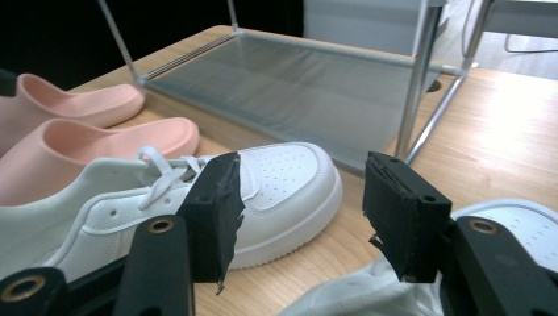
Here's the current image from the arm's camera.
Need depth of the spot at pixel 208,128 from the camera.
0.396 m
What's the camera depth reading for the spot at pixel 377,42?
1.543 m
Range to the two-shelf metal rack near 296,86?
0.447 m
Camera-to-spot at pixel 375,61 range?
0.477 m
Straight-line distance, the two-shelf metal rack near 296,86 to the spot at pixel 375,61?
0.146 m
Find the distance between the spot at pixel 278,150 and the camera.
0.255 m
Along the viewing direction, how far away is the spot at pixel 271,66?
0.507 m
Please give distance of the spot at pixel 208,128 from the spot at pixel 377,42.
1.432 m
